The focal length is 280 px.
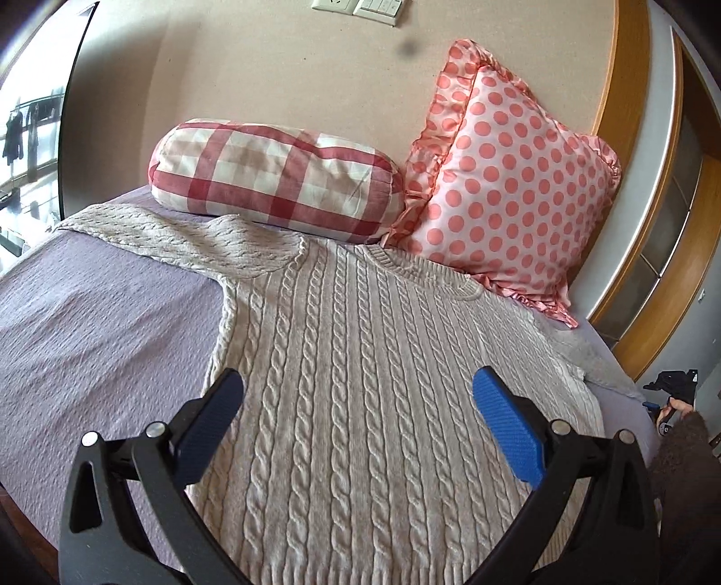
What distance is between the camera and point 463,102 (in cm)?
39.4

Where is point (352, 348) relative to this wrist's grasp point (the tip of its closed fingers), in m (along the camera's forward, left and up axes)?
(0.138, 0.007, -0.016)

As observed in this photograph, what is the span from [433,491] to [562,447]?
6.03 inches

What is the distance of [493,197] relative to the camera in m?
0.434

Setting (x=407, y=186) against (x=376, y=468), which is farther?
(x=407, y=186)

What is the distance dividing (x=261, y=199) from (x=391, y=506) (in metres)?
0.413

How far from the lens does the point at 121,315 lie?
19.5cm

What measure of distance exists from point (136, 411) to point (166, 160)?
393 mm

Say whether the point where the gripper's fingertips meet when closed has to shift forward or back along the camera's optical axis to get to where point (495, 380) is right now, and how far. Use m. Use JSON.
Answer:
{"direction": "back", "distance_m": 0.032}

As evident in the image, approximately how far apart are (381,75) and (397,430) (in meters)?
0.569

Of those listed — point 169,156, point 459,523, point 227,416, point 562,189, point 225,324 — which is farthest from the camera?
point 562,189

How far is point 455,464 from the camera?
190 mm

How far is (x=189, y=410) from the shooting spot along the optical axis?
0.246ft

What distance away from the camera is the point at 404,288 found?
15.81 inches

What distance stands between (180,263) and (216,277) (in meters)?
0.056

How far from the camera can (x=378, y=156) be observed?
43.0 centimetres

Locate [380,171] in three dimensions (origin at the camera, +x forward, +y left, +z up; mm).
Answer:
(419, -34, 203)

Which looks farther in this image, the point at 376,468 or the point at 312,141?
the point at 312,141

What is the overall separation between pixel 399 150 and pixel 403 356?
1.357ft

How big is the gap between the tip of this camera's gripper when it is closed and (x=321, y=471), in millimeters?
92

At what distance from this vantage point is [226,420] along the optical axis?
9.3cm

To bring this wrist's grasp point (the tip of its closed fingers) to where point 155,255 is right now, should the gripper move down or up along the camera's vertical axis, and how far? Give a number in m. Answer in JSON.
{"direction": "up", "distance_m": 0.084}

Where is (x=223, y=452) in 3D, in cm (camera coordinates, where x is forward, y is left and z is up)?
(14.4, 8.9, -10.3)

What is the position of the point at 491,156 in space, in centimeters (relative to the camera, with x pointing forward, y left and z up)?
(40.4, -23.3, 24.6)

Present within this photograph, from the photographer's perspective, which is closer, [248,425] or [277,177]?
[248,425]

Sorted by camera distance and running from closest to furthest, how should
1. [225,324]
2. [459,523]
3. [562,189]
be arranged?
[459,523] → [225,324] → [562,189]

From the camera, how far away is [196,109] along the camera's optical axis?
0.458m
